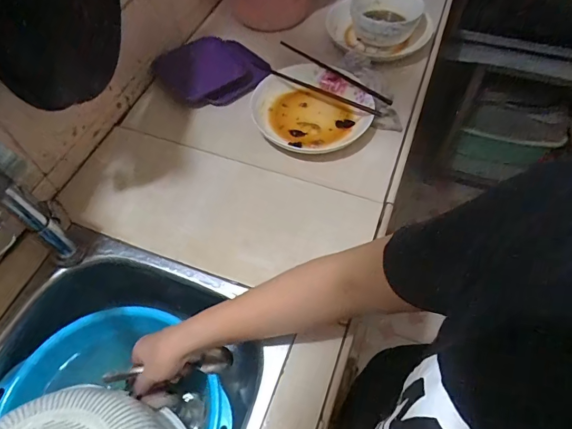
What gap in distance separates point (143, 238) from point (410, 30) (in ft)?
1.89

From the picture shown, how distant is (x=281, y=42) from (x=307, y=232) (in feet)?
1.27

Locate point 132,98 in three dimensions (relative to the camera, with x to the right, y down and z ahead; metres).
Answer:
(-0.276, -0.208, 0.709)

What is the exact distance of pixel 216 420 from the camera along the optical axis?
484 millimetres

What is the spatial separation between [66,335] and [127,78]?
43.0 cm

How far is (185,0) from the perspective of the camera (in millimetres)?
843

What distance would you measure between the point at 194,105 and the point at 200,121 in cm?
5.0

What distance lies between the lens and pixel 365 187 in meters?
0.61

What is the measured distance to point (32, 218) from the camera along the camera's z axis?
470mm

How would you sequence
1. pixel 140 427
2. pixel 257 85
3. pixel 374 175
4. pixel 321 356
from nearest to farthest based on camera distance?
pixel 140 427
pixel 321 356
pixel 374 175
pixel 257 85

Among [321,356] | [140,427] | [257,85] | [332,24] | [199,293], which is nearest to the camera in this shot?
[140,427]

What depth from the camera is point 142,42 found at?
0.68m

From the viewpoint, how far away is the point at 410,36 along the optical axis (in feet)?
2.30

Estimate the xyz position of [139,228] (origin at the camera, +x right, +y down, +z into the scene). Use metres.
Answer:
(-0.215, 0.021, 0.578)

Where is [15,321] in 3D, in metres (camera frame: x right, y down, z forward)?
(-0.361, 0.143, 0.527)

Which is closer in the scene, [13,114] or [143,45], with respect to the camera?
[13,114]

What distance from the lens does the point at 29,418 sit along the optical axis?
1.317 feet

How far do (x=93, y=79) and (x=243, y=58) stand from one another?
0.29 meters

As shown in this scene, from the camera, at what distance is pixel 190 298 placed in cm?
55.3

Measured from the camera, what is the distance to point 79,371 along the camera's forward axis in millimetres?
519

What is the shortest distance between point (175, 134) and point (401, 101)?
477mm

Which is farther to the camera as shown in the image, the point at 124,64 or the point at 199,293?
the point at 124,64

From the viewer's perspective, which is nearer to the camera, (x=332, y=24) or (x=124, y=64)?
(x=124, y=64)
